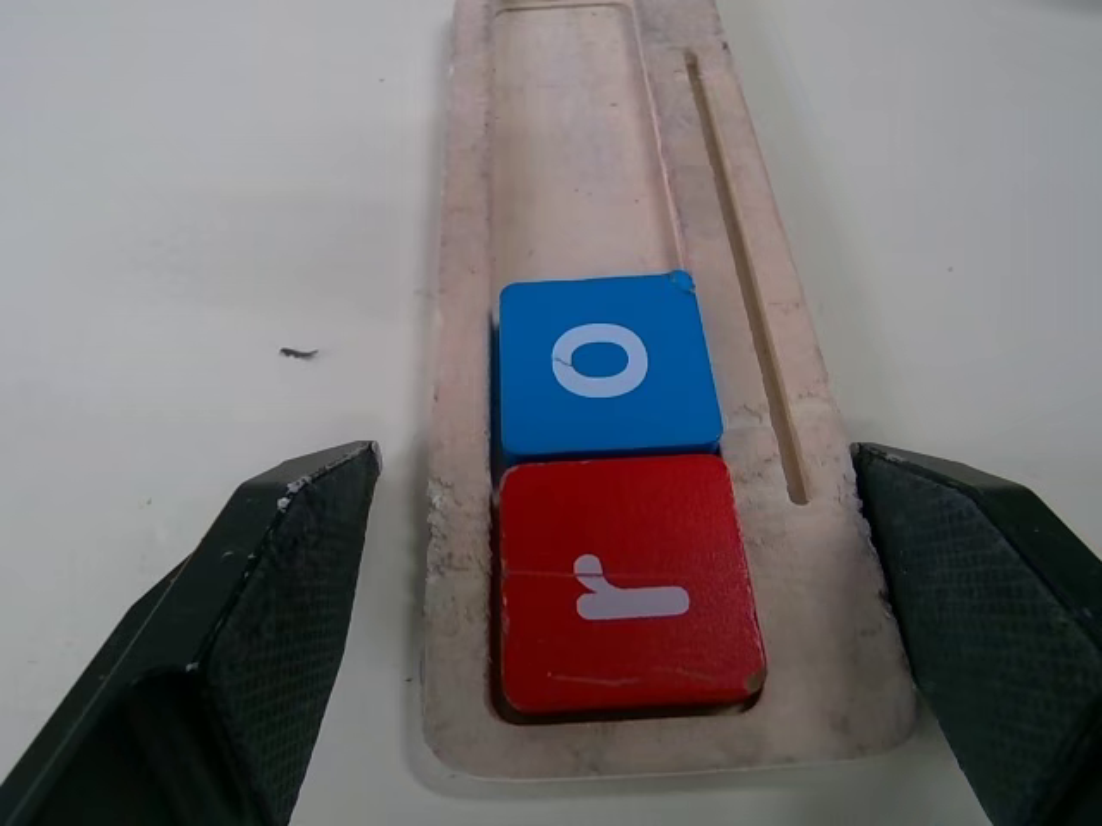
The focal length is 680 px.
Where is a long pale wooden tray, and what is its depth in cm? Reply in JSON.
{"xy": [606, 159], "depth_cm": 13.3}
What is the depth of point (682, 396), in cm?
9.9
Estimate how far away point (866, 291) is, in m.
0.125
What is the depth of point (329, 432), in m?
0.114
